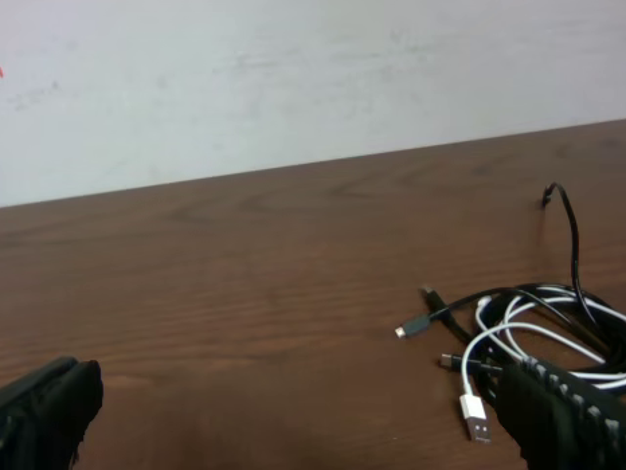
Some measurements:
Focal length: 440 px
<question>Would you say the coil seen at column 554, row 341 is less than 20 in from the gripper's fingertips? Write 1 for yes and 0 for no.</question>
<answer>1</answer>
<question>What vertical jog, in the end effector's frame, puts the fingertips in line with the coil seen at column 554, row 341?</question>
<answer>5.5 in down</answer>
